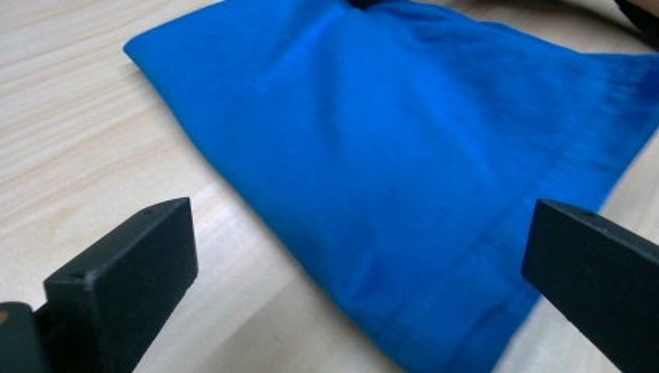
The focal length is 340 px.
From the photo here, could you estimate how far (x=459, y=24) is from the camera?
19.6cm

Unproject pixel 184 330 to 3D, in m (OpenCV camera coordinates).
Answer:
(-0.048, 0.047, 0.110)

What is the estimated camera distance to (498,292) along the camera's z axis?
0.120 metres

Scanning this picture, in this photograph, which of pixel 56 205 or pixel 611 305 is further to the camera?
pixel 56 205

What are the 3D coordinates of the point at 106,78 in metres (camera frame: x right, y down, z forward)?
(-0.119, -0.058, 0.179)

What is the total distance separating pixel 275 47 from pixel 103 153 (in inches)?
3.94

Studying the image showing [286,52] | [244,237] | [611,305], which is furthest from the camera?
[286,52]

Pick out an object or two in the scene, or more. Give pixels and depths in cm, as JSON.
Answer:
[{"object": "cloth", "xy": [404, 156], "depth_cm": 15.2}]

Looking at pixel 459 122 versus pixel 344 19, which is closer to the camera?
pixel 459 122

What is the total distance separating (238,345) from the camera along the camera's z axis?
109 millimetres

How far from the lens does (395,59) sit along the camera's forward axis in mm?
186

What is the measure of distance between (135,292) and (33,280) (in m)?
0.085

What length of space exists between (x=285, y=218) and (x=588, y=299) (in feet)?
0.317

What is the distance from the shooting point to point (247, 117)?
0.161 metres

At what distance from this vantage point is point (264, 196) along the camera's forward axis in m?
0.139

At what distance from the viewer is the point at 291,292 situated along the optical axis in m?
0.119

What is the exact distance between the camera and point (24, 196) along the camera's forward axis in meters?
0.135
